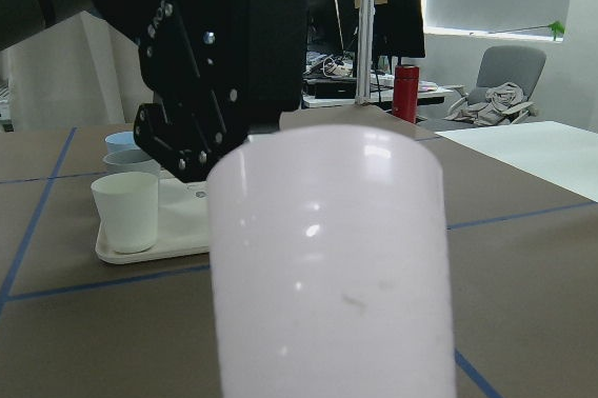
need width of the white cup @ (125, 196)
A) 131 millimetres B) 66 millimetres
B
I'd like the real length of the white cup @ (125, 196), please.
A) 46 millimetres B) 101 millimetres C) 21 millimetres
B
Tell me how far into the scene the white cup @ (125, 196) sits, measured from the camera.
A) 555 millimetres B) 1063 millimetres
A
